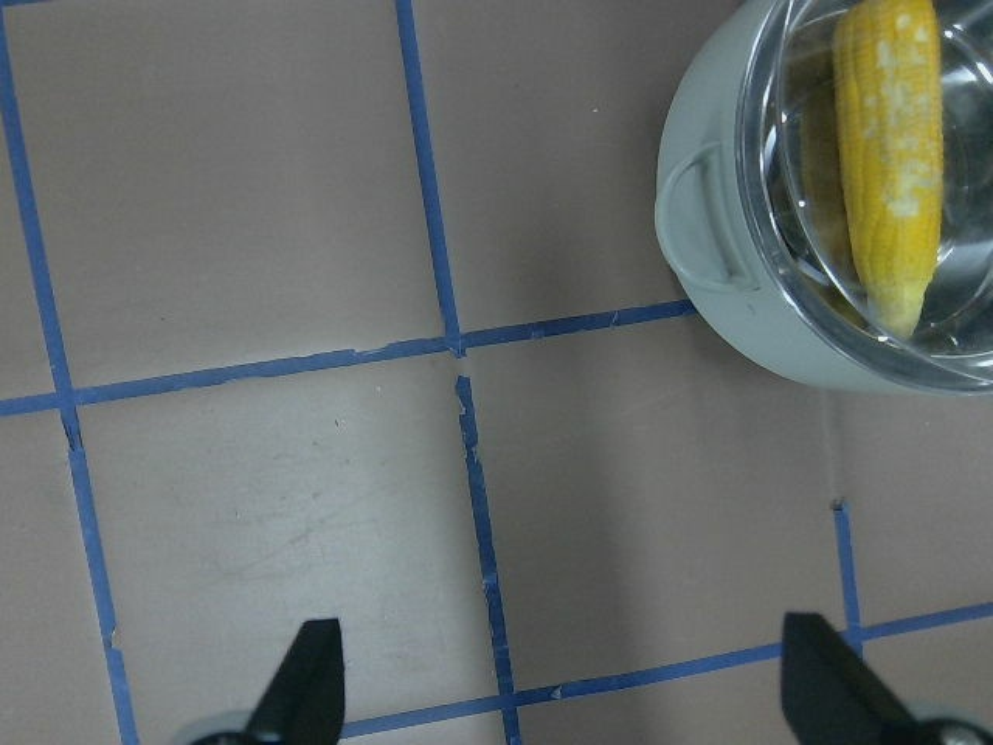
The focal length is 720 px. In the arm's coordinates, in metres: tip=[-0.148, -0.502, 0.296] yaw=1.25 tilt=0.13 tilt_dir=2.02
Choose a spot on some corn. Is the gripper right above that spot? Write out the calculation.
Corn: at (888, 42)
Where the gripper would land: (480, 455)
Gap right in the picture ≈ 0.208 m
Gap up in the picture ≈ 0.219 m
Picture right, in the arm's axes = (cos(yaw), sin(yaw)) = (cos(1.25), sin(1.25)) = (0.315, 0.949)
Picture up, in the arm's axes = (-sin(yaw), cos(yaw)) = (-0.949, 0.315)
Move = gap right × picture right + gap up × picture up = 0.208 × (0.315, 0.949) + 0.219 × (-0.949, 0.315) = (-0.142, 0.266) m
Target = tip + move = (-0.148, -0.502) + (-0.142, 0.266) = (-0.290, -0.236) m
Length of the move = √((-0.142)² + 0.266²) = 0.302 m
Lined up (within 0.02 m)? 0.302 ≥ 0.02, so no
